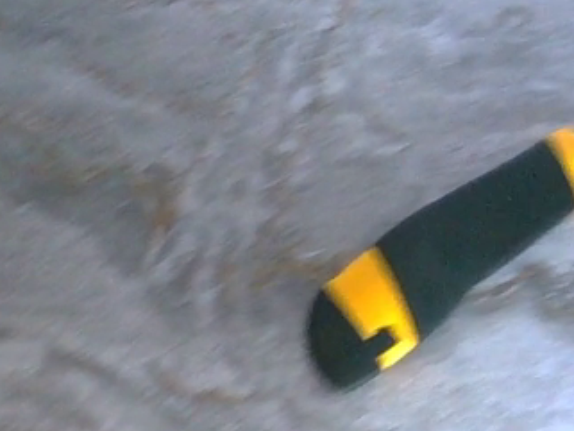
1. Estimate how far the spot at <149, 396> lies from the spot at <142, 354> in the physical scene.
The vector from the spot at <142, 354> to the spot at <149, 396> has a length of 1.7 cm.
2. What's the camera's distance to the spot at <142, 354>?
The spot at <142, 354> appears at a camera distance of 26.9 cm.
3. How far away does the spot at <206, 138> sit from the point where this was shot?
The spot at <206, 138> has a depth from the camera of 30.6 cm.
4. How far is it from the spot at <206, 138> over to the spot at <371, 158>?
The vector from the spot at <206, 138> to the spot at <371, 158> has a length of 7.1 cm.
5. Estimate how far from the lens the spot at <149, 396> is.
The spot at <149, 396> appears at a camera distance of 26.3 cm.
